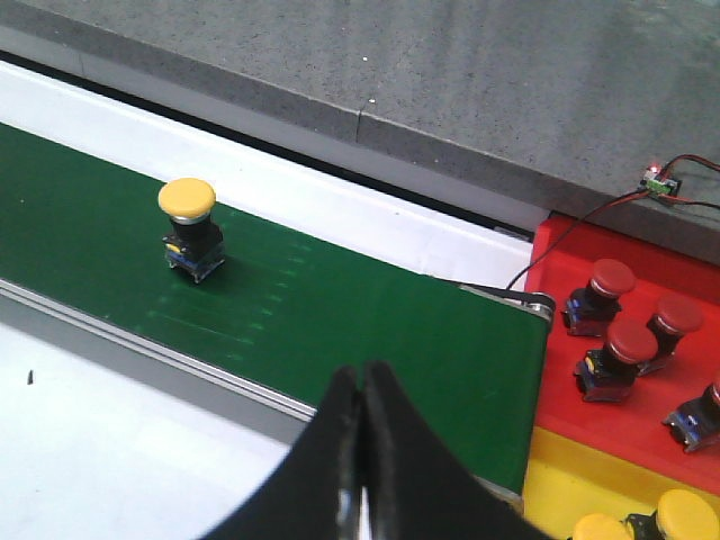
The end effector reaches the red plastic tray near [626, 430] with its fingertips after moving 22 centimeters right, 23 centimeters down and 29 centimeters forward.
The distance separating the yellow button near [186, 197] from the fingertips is 30 centimeters.
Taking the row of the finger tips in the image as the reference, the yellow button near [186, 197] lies above it.
